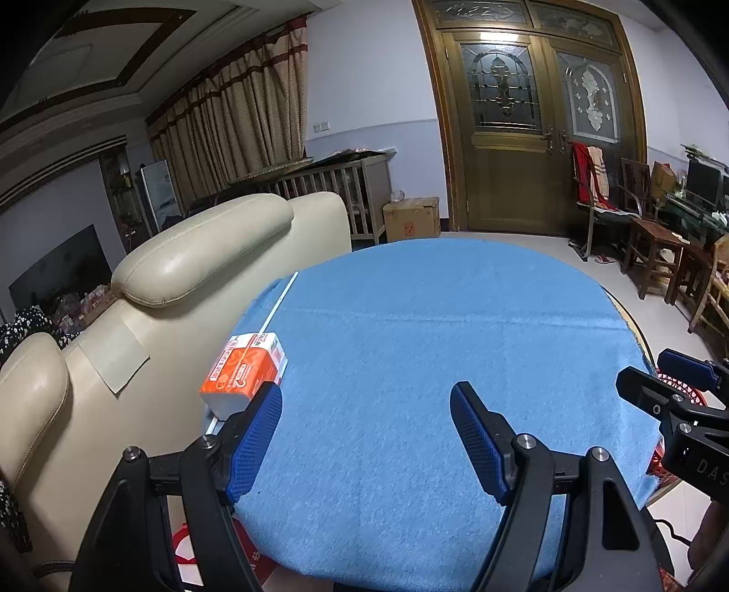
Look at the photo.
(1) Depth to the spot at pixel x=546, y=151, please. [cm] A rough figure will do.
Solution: 184 cm
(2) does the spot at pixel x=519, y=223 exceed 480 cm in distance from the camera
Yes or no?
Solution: no
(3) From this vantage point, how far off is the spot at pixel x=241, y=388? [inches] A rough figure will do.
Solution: 13 in
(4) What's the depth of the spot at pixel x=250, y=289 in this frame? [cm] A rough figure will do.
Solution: 64 cm
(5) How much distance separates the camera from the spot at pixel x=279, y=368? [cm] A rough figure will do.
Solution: 41 cm
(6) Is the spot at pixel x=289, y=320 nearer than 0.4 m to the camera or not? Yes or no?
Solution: no
